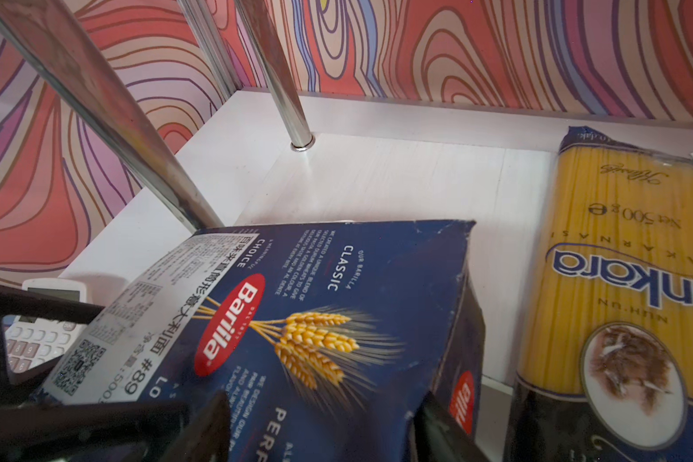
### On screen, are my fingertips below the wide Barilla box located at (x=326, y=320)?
yes

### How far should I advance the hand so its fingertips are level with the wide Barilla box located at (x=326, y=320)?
0.038 meters

